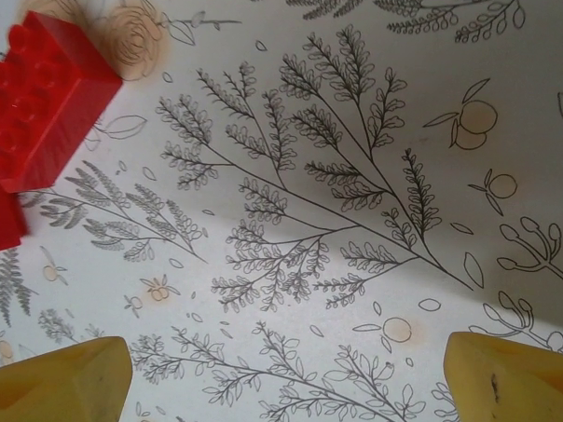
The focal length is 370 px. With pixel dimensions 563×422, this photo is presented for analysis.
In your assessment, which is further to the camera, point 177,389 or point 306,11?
point 177,389

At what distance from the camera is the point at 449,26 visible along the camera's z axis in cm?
9.8

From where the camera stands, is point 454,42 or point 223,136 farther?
point 223,136

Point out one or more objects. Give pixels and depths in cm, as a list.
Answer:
- tablecloth (355, 177): 11.4 cm

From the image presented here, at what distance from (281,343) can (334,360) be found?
0.020m

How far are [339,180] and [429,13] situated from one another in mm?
53

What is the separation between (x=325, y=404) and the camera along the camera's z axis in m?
0.134

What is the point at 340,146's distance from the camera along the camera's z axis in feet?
0.375

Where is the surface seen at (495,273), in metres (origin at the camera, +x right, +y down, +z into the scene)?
(0.063, 0.018, 0.105)

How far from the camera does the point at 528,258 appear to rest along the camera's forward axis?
3.99 inches

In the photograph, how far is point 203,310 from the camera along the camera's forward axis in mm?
146

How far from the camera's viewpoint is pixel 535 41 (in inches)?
3.62

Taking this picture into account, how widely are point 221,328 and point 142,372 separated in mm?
52

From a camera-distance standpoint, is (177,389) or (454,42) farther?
(177,389)

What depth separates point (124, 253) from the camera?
6.10 inches

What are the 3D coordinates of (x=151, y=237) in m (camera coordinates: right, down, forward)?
(-0.053, 0.011, 0.148)

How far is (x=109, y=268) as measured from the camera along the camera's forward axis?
0.524 ft

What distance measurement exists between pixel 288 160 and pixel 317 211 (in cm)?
2.0
